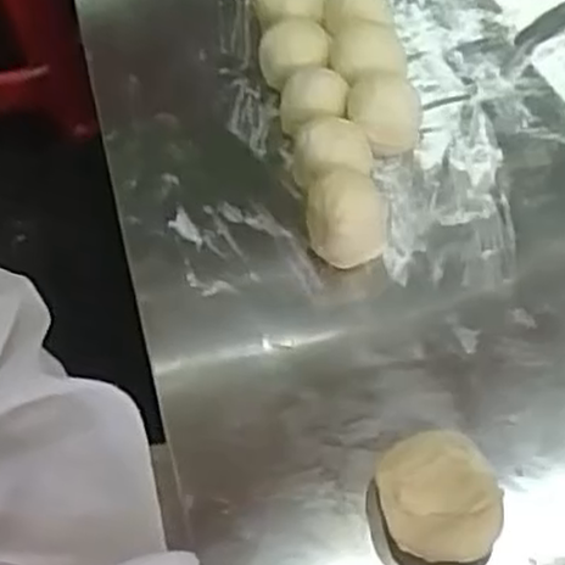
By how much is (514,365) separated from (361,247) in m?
0.125

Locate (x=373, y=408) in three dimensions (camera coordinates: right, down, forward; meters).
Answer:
(0.055, 0.076, 0.542)

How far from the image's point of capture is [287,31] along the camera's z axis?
67.4cm

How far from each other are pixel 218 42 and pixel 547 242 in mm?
314

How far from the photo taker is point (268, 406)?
0.549 meters

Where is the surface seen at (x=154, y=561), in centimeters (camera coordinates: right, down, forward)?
(-4.3, 9.5, 31.1)

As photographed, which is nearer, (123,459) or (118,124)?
(123,459)

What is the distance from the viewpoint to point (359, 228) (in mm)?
583

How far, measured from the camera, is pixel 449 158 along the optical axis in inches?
25.75

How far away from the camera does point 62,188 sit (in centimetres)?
176.2

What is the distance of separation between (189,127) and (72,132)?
1.132 metres

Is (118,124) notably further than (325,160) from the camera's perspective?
Yes

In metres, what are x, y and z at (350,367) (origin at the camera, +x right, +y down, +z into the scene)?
(0.042, 0.053, 0.558)

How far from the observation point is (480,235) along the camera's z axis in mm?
614

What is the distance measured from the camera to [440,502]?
1.556 ft

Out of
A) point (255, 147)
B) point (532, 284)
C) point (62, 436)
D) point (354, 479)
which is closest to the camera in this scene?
point (62, 436)

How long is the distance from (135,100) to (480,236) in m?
0.288

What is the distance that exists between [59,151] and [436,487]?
1.418 meters

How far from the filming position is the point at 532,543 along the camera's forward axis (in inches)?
19.02

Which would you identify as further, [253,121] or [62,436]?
[253,121]

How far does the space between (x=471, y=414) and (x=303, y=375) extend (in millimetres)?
106

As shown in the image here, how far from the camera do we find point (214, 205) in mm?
640

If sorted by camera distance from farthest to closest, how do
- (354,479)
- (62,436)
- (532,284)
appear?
(532,284), (354,479), (62,436)
